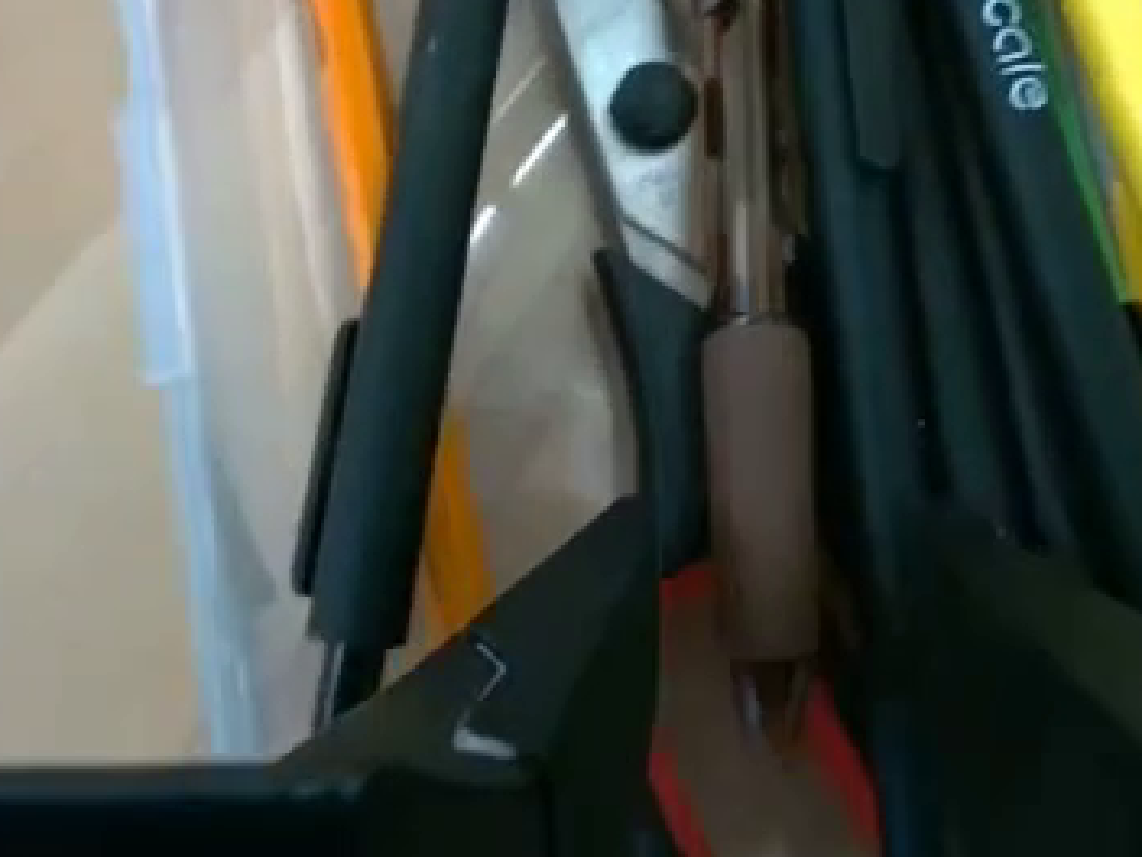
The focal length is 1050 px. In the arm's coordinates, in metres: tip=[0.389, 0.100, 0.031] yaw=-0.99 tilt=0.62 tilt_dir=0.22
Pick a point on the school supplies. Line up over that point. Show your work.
School supplies: at (939, 254)
Spot straight below the gripper: (780, 545)
Error right in the picture ≈ 0.017 m
Error up in the picture ≈ 0.032 m
Picture right, in the arm's axes = (cos(yaw), sin(yaw)) = (cos(-0.99), sin(-0.99)) = (0.549, -0.836)
Picture up, in the arm's axes = (-sin(yaw), cos(yaw)) = (0.836, 0.549)
Move = error right × picture right + error up × picture up = 0.017 × (0.549, -0.836) + 0.032 × (0.836, 0.549) = (0.036, 0.003) m
Target = tip + move = (0.389, 0.100) + (0.036, 0.003) = (0.425, 0.103) m
Distance to move = √(0.036² + 0.003²) = 0.036 m
Lined up already (within 0.02 m)? 0.036 ≥ 0.02, so no
